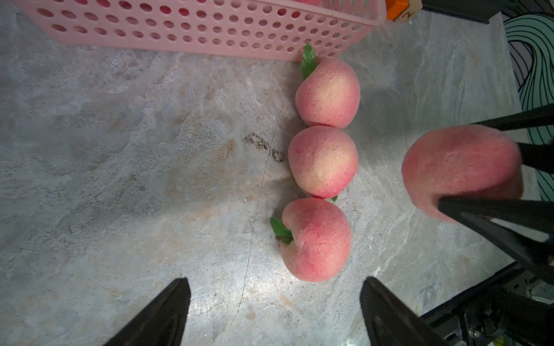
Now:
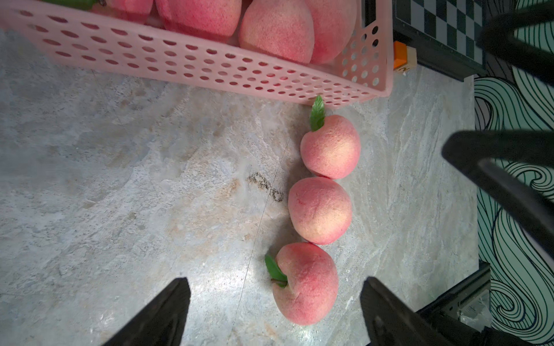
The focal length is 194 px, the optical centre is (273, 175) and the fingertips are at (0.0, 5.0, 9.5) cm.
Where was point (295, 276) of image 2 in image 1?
[298, 225]
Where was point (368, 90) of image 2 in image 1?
[358, 21]
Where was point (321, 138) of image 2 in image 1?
[312, 80]
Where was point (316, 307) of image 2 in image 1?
[324, 256]
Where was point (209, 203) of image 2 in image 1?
[206, 165]
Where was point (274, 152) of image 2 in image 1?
[270, 112]
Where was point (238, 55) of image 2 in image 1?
out of view
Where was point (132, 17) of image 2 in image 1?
out of view
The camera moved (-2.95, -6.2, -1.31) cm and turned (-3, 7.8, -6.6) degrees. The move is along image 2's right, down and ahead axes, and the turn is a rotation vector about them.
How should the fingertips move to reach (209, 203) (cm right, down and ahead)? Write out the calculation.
Same point in image 1: (206, 165)
Lens distortion: small
With the camera's turn undone = (206, 165) rotated by (3, -7.8, 6.6) degrees = (177, 144)
Disparity in y = 144 - 203 = -59 px
Pixels from centre = 144 - 175 = -31 px
Depth = (focal length * move down - pixels from centre * move ahead) / disparity = (194 * (-6.2) - (-31) * (-1.31)) / (-59) = (-1202.8 - 40.61) / (-59) = -1243.41 / (-59) = 21.1 cm
Right of the camera ~ -7.0 cm
Down from the camera ~ 2.9 cm
Offset = (right, down, depth) - fingertips = (-7.0, 2.9, 21.1) - (0.0, 5.0, 9.5) = (-7.0, -2.1, 11.6) cm
Would the fingertips close on that exact spot? no
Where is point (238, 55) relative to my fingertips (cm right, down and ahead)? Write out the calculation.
Same point in image 1: out of view, so can't triangulate
Depth by eye ~ 14.7 cm
Right of the camera ~ -2.6 cm
Down from the camera ~ -8.6 cm
Offset = (right, down, depth) - fingertips = (-2.6, -8.6, 14.7) - (0.0, 5.0, 9.5) = (-2.6, -13.6, 5.2) cm
Would the fingertips close on that exact spot? no
